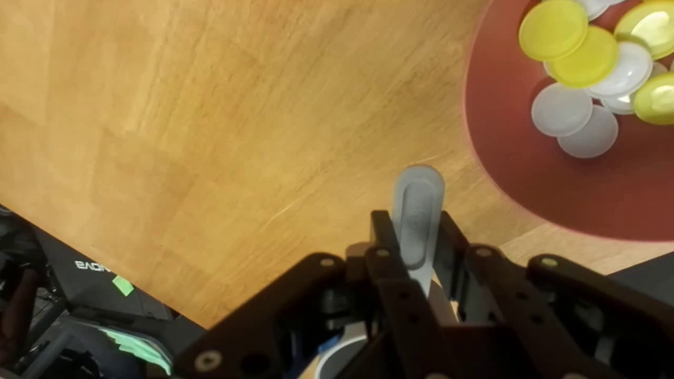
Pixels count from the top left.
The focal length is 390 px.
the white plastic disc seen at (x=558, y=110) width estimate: 3.3 cm
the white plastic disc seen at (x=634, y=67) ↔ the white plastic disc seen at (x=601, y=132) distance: 4.0 cm
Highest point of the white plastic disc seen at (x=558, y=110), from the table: 1.9 cm
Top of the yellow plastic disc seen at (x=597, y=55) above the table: 1.7 cm
